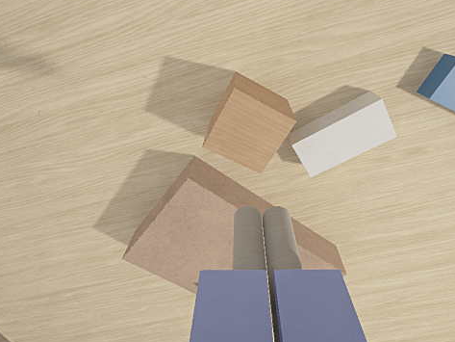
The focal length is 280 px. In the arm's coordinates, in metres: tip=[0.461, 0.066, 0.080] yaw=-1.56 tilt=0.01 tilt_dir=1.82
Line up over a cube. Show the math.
Cube: pixel (249, 123)
Going straight down, the gripper lands at: (254, 129)
Gap right in the image ≈ -0.004 m
Gap up in the image ≈ 0.005 m
Image right, in the arm's axes = (cos(yaw), sin(yaw)) = (cos(-1.56), sin(-1.56)) = (0.011, -1.000)
Image up, in the arm's axes = (-sin(yaw), cos(yaw)) = (1.000, 0.011)
Move = gap right × image right + gap up × image up = -0.004 × (0.011, -1.000) + 0.005 × (1.000, 0.011) = (0.005, 0.004) m
Goal = tip + move = (0.461, 0.066) + (0.005, 0.004) = (0.466, 0.070) m
Distance to move = √(0.005² + 0.004²) = 0.006 m
Already lined up (within 0.02 m)? 0.006 < 0.02, so yes
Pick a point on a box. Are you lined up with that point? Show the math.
Box: pixel (209, 229)
Going straight down, the gripper lands at: (254, 129)
Gap right in the image ≈ -0.046 m
Gap up in the image ≈ -0.125 m
Image right, in the arm's axes = (cos(yaw), sin(yaw)) = (cos(-1.56), sin(-1.56)) = (0.011, -1.000)
Image up, in the arm's axes = (-sin(yaw), cos(yaw)) = (1.000, 0.011)
Move = gap right × image right + gap up × image up = -0.046 × (0.011, -1.000) + (-0.125) × (1.000, 0.011) = (-0.126, 0.045) m
Goal = tip + move = (0.461, 0.066) + (-0.126, 0.045) = (0.335, 0.111) m
Distance to move = √((-0.126)² + 0.045²) = 0.134 m
Lined up (within 0.02 m)? 0.134 ≥ 0.02, so no
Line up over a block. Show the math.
Block: pixel (342, 133)
Going straight down, the gripper lands at: (254, 129)
Gap right in the image ≈ 0.088 m
Gap up in the image ≈ -0.019 m
Image right, in the arm's axes = (cos(yaw), sin(yaw)) = (cos(-1.56), sin(-1.56)) = (0.011, -1.000)
Image up, in the arm's axes = (-sin(yaw), cos(yaw)) = (1.000, 0.011)
Move = gap right × image right + gap up × image up = 0.088 × (0.011, -1.000) + (-0.019) × (1.000, 0.011) = (-0.018, -0.088) m
Goal = tip + move = (0.461, 0.066) + (-0.018, -0.088) = (0.443, -0.022) m
Distance to move = √((-0.018)² + (-0.088)²) = 0.090 m
Already lined up (within 0.02 m)? 0.090 ≥ 0.02, so no
